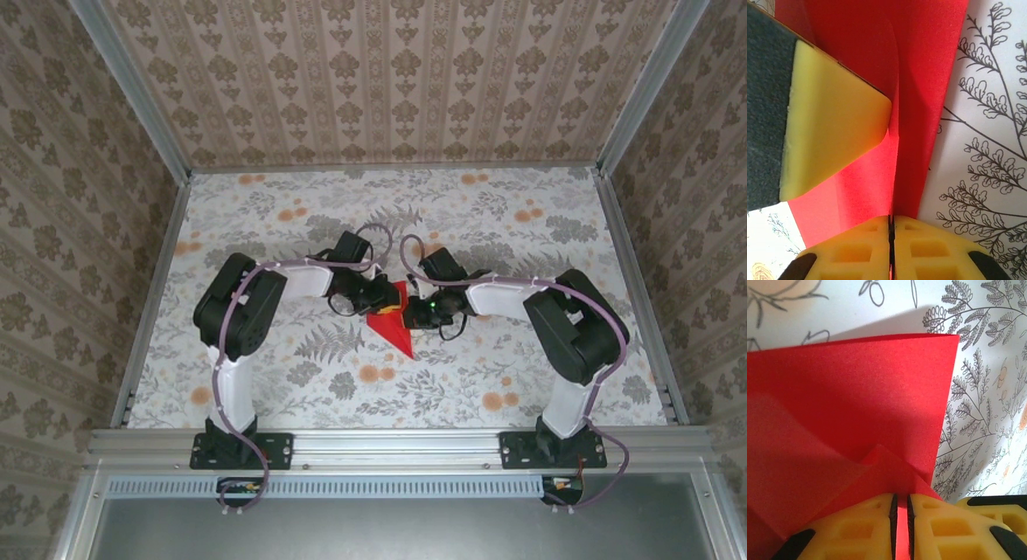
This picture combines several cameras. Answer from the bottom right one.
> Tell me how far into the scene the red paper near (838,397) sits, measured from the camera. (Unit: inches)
2.3 in
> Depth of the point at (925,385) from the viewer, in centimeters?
8.0 cm
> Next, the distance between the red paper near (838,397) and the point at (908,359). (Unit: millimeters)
26 mm
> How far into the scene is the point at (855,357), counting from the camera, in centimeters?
5.8 cm
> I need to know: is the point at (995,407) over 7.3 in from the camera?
No
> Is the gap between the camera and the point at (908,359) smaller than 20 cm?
Yes
